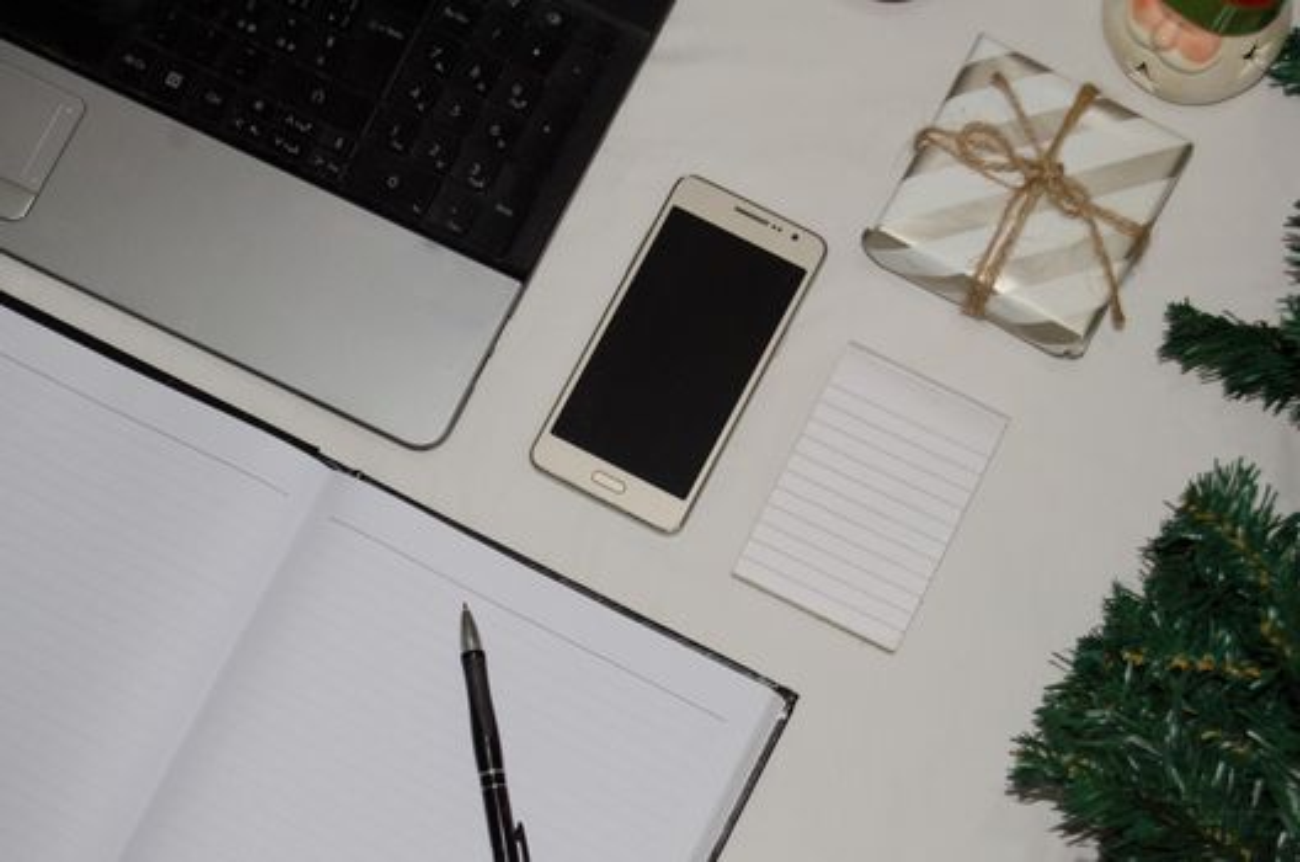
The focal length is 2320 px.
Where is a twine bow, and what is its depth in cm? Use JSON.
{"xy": [1030, 190], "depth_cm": 97.9}
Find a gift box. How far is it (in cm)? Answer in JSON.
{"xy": [1027, 200], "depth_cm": 97.8}
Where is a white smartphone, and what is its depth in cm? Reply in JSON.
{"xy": [678, 353], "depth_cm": 98.0}
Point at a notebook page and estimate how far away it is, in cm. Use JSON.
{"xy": [870, 496], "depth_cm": 97.6}
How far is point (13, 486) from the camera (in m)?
0.969
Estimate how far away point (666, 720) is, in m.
0.957
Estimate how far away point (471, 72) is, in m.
0.986
